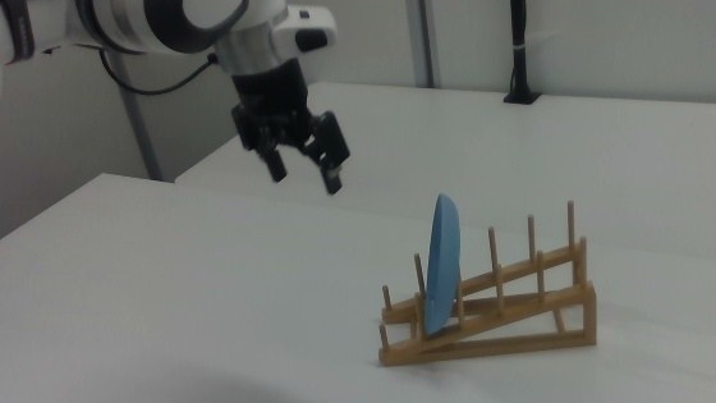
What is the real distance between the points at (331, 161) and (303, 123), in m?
0.05
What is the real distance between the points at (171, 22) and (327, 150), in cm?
22.8
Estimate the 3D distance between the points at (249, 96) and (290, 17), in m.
0.10
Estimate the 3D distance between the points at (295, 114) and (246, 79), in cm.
6.5
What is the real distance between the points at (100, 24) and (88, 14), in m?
0.01
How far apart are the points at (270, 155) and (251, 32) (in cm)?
19.5
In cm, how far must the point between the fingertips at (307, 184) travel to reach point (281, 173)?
4.5
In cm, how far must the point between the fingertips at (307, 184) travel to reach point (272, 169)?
4.9
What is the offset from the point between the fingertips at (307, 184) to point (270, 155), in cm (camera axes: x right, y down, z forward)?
-4.5, -3.6, 0.1
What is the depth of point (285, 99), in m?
0.84
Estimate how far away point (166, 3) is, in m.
0.68
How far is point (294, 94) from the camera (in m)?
0.85
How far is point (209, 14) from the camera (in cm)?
70.8
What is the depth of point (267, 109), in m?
0.84
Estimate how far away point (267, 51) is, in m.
0.80
